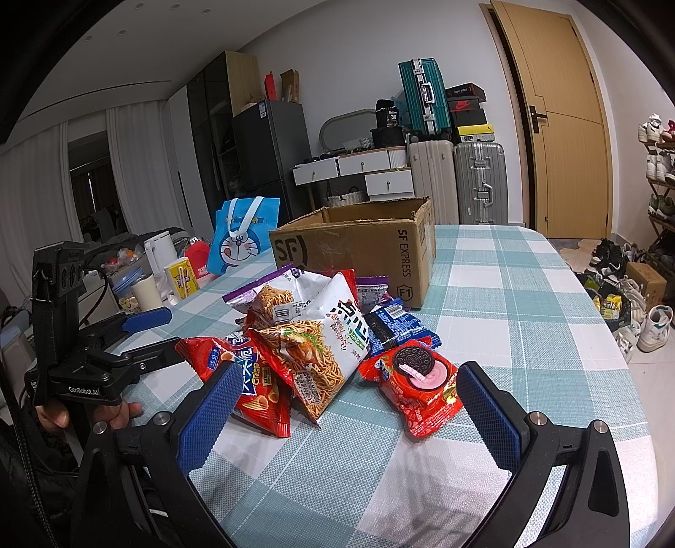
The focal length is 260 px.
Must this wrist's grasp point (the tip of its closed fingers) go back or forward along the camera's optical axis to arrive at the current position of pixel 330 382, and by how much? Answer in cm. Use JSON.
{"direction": "forward", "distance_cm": 5.7}

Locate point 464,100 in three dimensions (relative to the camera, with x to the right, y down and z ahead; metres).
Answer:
(1.111, -1.858, 1.829)

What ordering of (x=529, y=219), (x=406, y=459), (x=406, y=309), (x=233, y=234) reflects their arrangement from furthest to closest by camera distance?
(x=529, y=219), (x=233, y=234), (x=406, y=309), (x=406, y=459)

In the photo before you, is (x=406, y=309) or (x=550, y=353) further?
(x=406, y=309)

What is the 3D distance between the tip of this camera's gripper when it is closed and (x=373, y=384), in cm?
10.5

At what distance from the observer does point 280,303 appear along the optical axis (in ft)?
0.784

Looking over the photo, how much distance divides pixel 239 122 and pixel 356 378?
2.854 m

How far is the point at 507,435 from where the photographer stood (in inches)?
2.42

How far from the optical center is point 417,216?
28.8 centimetres

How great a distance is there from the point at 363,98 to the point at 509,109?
148.2 centimetres

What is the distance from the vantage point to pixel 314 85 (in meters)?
2.174

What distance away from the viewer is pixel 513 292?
0.309m

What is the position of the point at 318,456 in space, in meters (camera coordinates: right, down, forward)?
(-0.023, 0.121, 0.162)

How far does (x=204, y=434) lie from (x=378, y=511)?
11.9 cm

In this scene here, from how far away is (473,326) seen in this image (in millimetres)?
267

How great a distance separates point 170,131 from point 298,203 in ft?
8.328

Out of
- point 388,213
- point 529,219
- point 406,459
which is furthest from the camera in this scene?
point 529,219

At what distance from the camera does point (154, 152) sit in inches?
97.37

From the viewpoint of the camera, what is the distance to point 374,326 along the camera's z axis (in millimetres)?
256

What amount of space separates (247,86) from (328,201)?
1.842 metres

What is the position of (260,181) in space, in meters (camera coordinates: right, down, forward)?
(-0.908, -1.107, 2.332)

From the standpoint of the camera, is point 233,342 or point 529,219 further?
point 529,219

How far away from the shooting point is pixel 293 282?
267mm

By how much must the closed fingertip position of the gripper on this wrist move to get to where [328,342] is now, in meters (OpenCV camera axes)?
(-0.017, 0.001, 0.058)

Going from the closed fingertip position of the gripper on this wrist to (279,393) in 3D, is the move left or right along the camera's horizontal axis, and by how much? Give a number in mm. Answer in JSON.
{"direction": "left", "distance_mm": 55}

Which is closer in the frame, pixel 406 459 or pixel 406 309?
pixel 406 459

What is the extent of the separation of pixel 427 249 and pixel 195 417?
33.4cm
